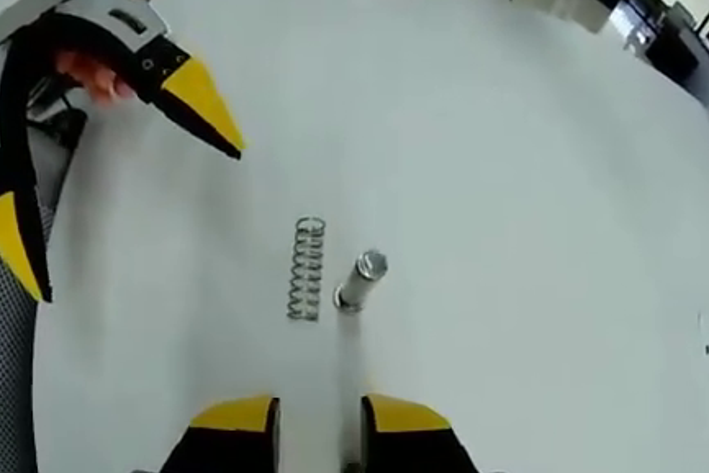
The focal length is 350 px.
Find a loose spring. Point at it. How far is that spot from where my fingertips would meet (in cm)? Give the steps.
Where the fingertips would meet: pixel (318, 406), depth ≈ 12.5 cm
Loose spring: pixel (307, 269), depth ≈ 18.0 cm
Forward = object depth − fingertip depth = 18.0 − 12.5 = 5.5 cm
Right of the fingertips ≈ -0.4 cm
Down from the fingertips ≈ -5.1 cm
Distance = √(forward² + right² + down²) = √(5.5² + (-0.4)² + (-5.1)²) = 7.5 cm
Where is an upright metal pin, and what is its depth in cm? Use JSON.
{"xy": [359, 280], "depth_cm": 12.7}
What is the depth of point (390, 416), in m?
0.084
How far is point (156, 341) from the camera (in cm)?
16.5
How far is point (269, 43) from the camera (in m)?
0.253
